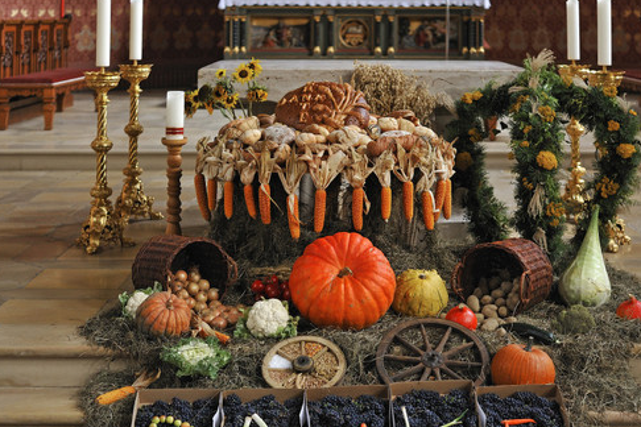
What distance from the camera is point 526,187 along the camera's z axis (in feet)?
17.0

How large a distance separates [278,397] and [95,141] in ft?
9.03

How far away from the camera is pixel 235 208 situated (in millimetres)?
5291

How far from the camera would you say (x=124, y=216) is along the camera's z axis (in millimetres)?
6224

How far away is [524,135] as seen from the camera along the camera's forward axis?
512cm

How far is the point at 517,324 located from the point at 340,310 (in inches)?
29.4

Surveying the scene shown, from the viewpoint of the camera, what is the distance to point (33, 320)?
4586mm

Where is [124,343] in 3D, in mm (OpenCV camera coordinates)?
(-803, 533, 4221)

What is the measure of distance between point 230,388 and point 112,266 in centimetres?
191

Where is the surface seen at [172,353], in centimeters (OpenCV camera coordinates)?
(-57, 54, 394)

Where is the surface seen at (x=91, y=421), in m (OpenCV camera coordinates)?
(-0.84, 0.77, 3.79)

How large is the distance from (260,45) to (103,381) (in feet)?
28.2

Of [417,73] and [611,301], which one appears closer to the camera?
[611,301]

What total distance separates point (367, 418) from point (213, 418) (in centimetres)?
55

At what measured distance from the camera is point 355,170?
16.1ft

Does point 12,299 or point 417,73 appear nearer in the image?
point 12,299

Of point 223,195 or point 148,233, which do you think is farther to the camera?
point 148,233

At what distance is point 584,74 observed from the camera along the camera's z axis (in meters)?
5.85

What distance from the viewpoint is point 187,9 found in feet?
54.1

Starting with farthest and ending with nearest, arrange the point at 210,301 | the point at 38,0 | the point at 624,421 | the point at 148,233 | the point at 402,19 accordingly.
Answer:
the point at 38,0 > the point at 402,19 > the point at 148,233 > the point at 210,301 > the point at 624,421

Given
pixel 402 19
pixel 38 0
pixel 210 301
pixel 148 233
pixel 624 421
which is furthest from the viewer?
pixel 38 0

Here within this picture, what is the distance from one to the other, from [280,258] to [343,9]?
7.59 metres

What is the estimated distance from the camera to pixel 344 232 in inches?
186
